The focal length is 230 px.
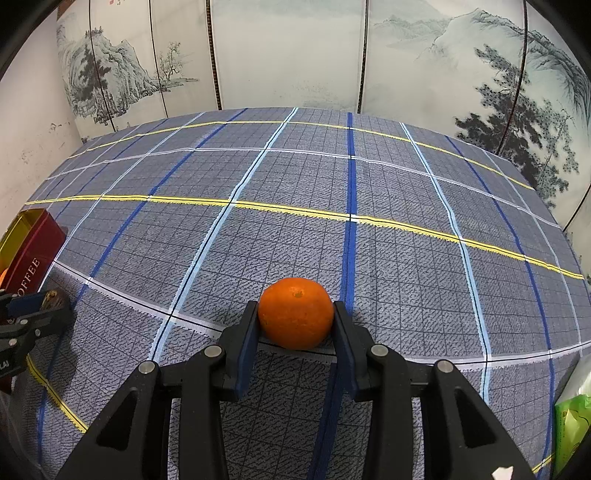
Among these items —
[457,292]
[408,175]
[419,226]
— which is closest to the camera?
[457,292]

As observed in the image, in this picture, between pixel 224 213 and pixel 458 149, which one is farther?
pixel 458 149

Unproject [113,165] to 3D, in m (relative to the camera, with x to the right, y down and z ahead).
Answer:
(-0.313, -0.148, 0.281)

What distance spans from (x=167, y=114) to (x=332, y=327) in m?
1.265

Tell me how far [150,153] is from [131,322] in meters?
0.293

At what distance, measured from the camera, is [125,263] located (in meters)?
0.150

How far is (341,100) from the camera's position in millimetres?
606

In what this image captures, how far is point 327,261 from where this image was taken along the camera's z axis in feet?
0.495

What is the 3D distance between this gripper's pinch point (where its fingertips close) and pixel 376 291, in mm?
52

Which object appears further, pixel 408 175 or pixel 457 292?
pixel 408 175

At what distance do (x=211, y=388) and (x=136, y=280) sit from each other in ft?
0.409

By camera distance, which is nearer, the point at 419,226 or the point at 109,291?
the point at 109,291

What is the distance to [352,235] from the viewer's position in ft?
0.542

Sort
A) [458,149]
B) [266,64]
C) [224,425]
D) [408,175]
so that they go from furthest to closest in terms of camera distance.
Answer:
1. [266,64]
2. [458,149]
3. [408,175]
4. [224,425]

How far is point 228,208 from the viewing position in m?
0.187

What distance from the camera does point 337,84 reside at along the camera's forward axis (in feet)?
1.852

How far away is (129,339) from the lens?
0.366ft

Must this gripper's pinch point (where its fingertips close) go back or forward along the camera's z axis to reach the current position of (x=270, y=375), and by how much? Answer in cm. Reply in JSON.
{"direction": "back", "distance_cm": 2.5}

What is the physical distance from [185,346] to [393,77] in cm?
77.3

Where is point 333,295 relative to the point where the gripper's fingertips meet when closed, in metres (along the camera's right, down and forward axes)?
(0.023, -0.009, 0.005)

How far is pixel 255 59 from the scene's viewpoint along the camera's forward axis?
20.87 inches

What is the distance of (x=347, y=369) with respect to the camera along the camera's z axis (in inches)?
2.94

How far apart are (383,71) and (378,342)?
0.728 meters

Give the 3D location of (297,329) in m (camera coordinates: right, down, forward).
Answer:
(0.002, 0.035, 0.097)

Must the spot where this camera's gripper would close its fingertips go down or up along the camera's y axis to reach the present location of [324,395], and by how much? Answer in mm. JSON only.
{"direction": "down", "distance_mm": 36}

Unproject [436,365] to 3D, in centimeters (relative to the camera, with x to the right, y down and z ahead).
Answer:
(5.2, 4.2, 6.3)

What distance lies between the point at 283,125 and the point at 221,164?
139 millimetres
